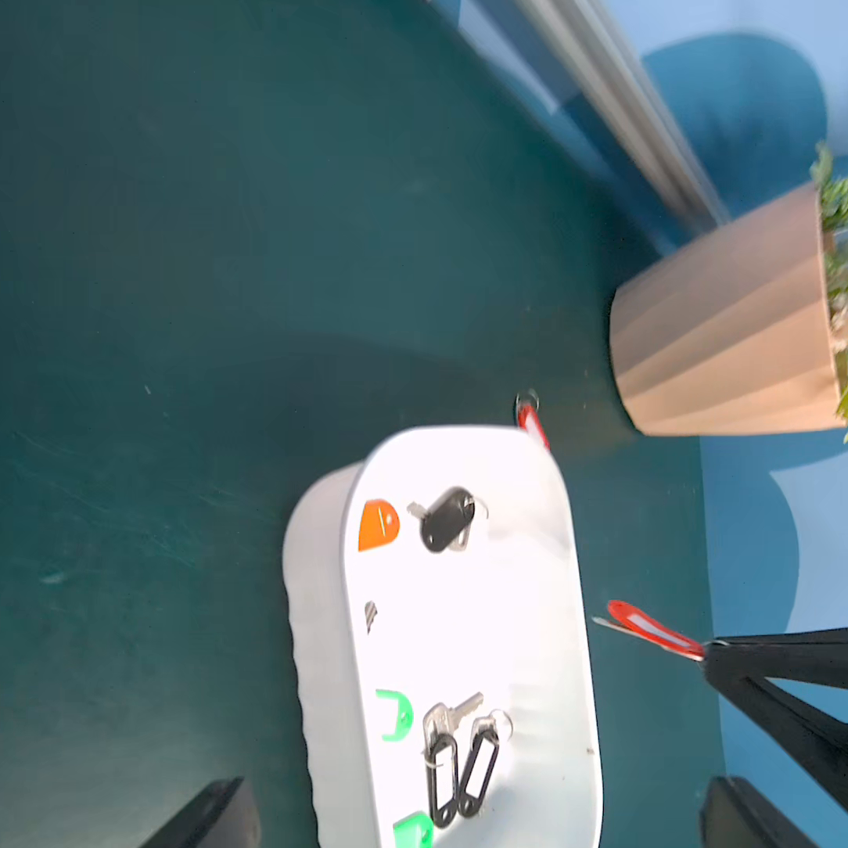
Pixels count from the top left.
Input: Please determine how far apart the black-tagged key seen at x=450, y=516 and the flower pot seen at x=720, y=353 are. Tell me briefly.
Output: Approximately 0.272m.
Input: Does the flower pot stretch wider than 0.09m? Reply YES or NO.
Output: YES
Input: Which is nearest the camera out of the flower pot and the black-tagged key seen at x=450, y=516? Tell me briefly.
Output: The black-tagged key is the nearer one.
